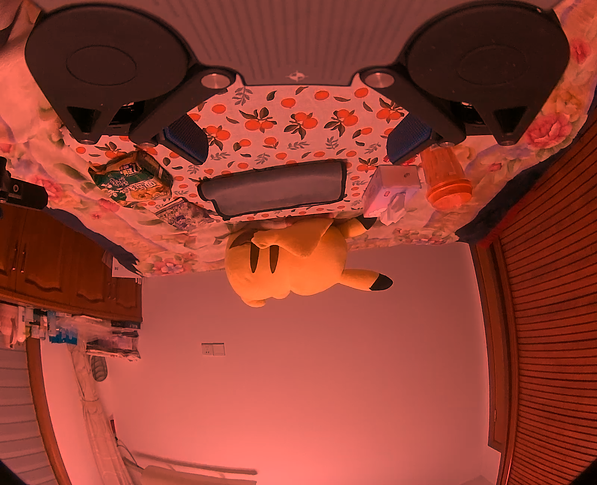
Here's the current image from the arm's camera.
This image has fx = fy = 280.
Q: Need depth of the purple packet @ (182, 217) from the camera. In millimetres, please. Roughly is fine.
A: 652 mm
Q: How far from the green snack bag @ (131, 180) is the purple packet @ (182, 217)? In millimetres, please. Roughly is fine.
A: 217 mm
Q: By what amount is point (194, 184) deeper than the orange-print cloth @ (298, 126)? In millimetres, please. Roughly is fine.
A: 135 mm
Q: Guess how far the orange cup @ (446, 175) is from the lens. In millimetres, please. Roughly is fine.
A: 393 mm
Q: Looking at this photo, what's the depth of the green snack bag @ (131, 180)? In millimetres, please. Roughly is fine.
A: 445 mm
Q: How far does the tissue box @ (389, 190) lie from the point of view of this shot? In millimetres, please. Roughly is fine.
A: 543 mm
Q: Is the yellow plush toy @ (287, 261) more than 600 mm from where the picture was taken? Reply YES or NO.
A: YES
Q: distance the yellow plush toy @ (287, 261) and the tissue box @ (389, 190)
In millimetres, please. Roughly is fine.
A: 403 mm
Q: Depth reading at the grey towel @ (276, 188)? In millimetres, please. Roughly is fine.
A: 590 mm
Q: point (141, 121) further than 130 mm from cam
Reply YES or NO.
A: NO
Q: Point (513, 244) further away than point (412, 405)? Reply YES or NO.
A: NO
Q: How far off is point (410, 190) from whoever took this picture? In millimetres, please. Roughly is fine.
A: 548 mm
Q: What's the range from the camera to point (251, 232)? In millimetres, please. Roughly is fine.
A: 842 mm
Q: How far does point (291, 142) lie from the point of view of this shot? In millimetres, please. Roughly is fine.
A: 467 mm
